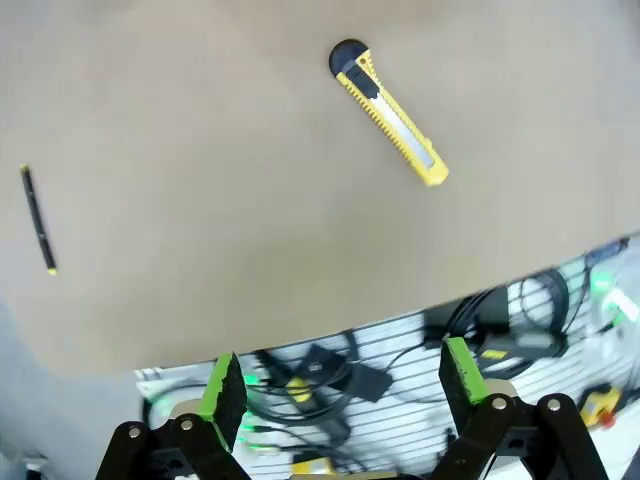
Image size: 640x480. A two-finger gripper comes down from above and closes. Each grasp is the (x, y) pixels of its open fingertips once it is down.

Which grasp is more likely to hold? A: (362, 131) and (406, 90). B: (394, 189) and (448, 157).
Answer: A

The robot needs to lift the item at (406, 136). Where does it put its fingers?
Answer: [[365, 131], [411, 100]]

